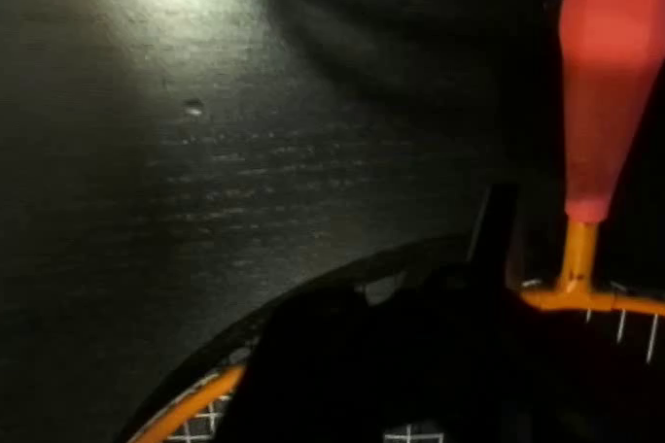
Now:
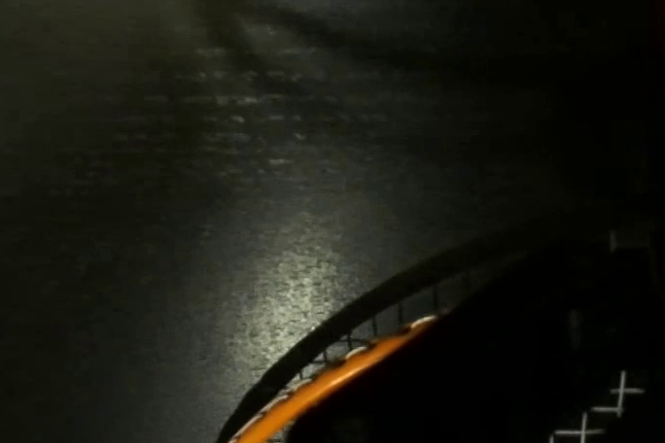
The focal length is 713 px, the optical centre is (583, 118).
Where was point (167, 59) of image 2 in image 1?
[142, 187]
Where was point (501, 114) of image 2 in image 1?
[425, 209]
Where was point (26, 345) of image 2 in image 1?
[33, 437]
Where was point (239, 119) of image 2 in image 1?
[205, 231]
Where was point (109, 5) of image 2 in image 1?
[92, 148]
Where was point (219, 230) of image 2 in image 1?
[194, 324]
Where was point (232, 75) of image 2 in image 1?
[197, 196]
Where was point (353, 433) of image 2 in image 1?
on the gripper
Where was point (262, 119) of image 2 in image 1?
[224, 229]
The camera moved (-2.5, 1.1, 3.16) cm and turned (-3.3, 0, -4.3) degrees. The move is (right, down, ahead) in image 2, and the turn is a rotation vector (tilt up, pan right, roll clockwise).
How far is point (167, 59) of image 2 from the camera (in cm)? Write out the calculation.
In image 1: (142, 187)
Lens distortion: small
Without the rotation = (142, 187) rotated by (3.3, 0, 4.3) degrees = (141, 113)
Shift in y = 113 − 59 = 54 px
Pixels from centre = 113 − 118 = -5 px
Depth = (focal length × move down − pixels from centre × move ahead) / shift = (713 × 1.1 − (-5) × 3.16) / 54 = (784.3 − (-15.8)) / 54 = 800.1 / 54 = 14.8 cm
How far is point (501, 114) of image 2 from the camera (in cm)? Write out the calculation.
In image 1: (425, 209)
Lens distortion: small
Without the rotation = (425, 209) rotated by (3.3, 0, 4.3) degrees = (421, 156)
Shift in x = 421 − 501 = -80 px
Pixels from centre = 421 − 583 = -162 px
Depth = (focal length × move right − pixels from centre × move ahead) / shift = (713 × (-2.5) − (-162) × 3.16) / (-80) = (-1782.5 − (-511.92)) / (-80) = -1270.58 / (-80) = 15.9 cm
